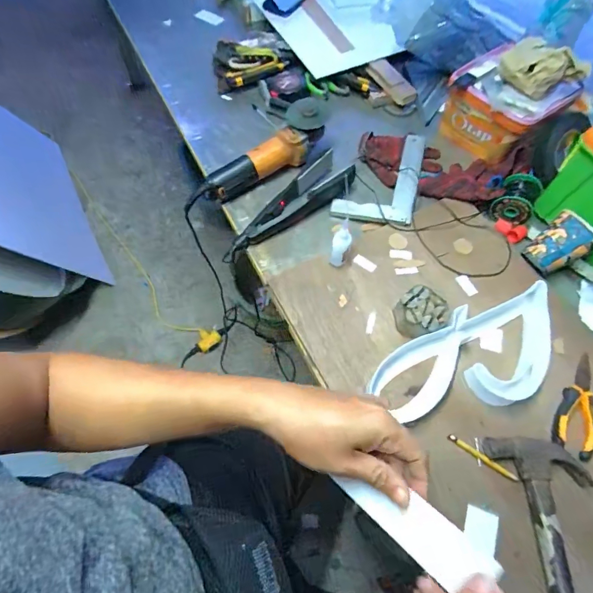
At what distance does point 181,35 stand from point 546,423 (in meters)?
1.28

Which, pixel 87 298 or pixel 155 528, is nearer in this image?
pixel 155 528

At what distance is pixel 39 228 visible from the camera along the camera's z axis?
1.71 m

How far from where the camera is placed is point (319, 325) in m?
0.62

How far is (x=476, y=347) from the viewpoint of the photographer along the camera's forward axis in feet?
1.97

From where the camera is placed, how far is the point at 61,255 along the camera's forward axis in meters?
1.68

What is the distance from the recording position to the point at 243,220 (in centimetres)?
73.1

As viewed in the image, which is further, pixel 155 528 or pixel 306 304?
pixel 306 304

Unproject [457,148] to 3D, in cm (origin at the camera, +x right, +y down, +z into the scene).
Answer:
(33.9, -31.3, 80.2)

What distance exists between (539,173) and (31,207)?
1952 millimetres

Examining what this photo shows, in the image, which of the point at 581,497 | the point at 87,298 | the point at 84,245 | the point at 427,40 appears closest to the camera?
the point at 581,497

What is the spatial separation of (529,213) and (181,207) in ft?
4.19

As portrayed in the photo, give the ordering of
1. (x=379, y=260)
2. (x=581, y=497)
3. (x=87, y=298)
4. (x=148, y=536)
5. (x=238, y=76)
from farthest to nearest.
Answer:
(x=87, y=298) > (x=238, y=76) > (x=379, y=260) > (x=581, y=497) > (x=148, y=536)

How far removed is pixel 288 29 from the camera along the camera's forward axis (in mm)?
964

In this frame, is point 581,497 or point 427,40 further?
point 427,40

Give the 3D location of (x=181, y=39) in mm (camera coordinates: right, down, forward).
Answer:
(-343, -763, 1091)

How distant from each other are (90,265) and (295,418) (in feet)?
5.43

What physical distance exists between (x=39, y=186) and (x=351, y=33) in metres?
1.48

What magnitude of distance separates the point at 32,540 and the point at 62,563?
2.6cm

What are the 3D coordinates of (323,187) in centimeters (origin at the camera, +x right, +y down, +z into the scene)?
(4.9, -20.5, 70.4)

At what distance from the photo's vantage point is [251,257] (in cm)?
68.4

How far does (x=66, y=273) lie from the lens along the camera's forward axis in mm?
1230

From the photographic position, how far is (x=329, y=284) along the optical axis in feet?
2.13
